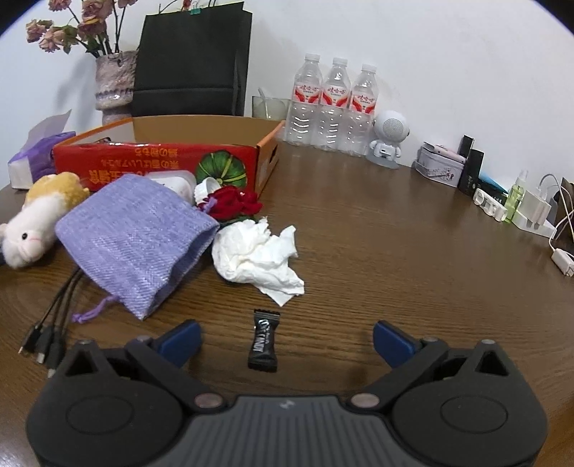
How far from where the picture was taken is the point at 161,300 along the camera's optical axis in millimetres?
163

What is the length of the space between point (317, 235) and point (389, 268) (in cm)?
7.9

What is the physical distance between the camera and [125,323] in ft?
0.50

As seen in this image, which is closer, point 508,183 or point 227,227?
point 227,227

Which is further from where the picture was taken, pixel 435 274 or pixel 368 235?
pixel 368 235

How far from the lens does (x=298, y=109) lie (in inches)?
20.67

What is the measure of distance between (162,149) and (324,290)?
0.736 feet

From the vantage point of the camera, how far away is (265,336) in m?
0.16

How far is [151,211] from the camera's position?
0.18 meters

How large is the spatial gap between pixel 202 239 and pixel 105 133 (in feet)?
1.33

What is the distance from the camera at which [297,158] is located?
0.48m

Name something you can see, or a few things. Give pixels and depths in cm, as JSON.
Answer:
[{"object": "purple pouch", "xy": [140, 237], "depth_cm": 16.6}, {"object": "black candy wrapper", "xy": [265, 341], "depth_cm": 15.5}, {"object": "red flower", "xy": [235, 204], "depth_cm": 20.9}, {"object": "crumpled white tissue", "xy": [256, 255], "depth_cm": 18.9}, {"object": "tin", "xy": [439, 169], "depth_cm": 53.5}]

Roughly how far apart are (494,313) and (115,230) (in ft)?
1.14

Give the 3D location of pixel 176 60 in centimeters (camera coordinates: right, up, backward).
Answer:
(-24.1, 42.6, -41.9)

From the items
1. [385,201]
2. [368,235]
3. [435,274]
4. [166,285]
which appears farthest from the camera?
[385,201]

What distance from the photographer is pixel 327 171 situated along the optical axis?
44.6cm

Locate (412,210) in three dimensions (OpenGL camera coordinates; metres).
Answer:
(0.186, 0.073, -0.366)

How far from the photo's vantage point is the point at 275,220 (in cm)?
28.2
